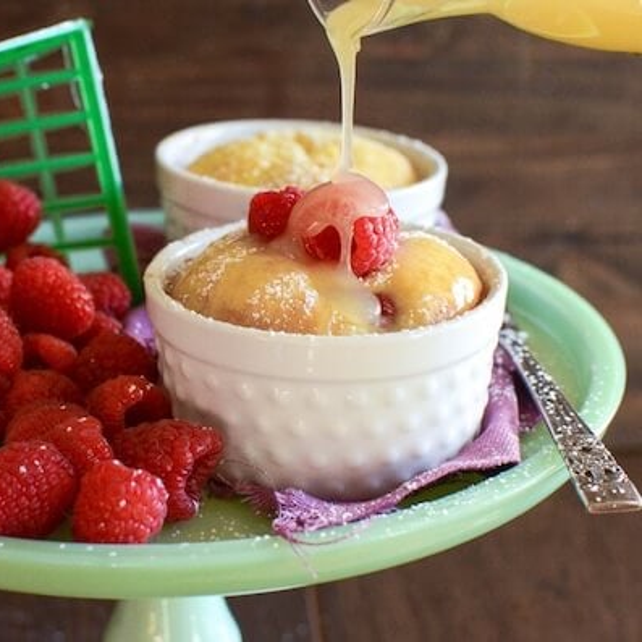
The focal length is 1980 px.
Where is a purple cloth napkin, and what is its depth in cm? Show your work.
Position in the image: (468, 460)
Endpoints: (232, 489), (519, 443)
Size in the image = sqrt((519 - 232)^2 + (489 - 443)^2) = 291 px
True size ≈ 7.1 cm
Depth = focal length * true size / size in the image = 1980 * 7.1 / 291 = 48.3 cm
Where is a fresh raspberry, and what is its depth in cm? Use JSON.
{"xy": [21, 490], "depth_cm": 45.8}
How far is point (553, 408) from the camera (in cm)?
50.4
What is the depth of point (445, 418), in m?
0.497
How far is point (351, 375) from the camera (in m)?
0.481
